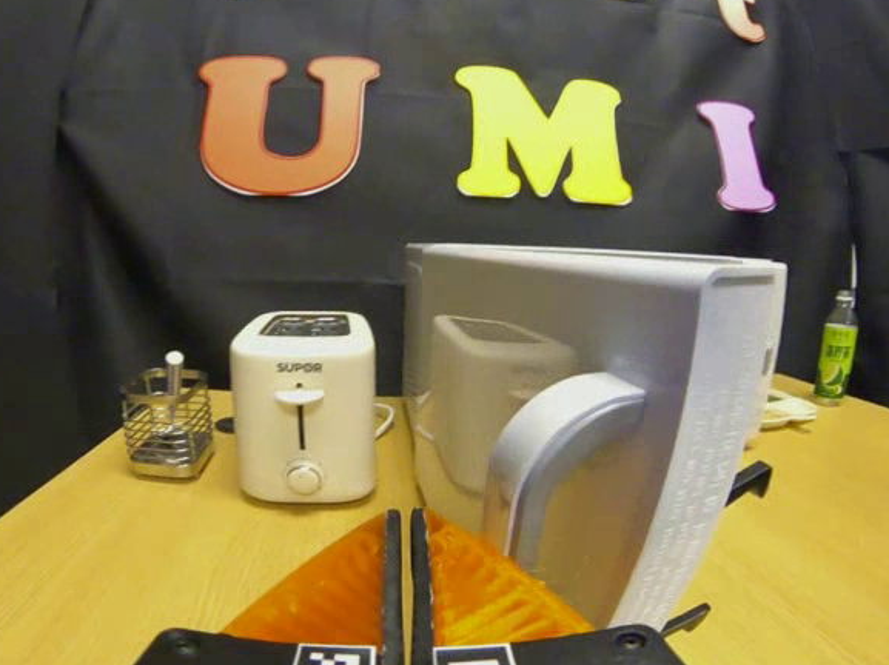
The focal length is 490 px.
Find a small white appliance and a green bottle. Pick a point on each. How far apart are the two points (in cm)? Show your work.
Small white appliance: at (302, 353), depth ≈ 36.0 cm
Green bottle: at (835, 360), depth ≈ 55.1 cm
Difference in the image plane ≈ 73.8 cm
Depth difference = 55.1 − 36.0 = 19.1 cm
Straight-line distance = √(difference in the image plane² + depth difference²) = √(73.8² + 19.1²) = 76.2 cm
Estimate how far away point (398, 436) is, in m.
0.547
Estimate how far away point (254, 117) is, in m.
0.740
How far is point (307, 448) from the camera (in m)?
0.361
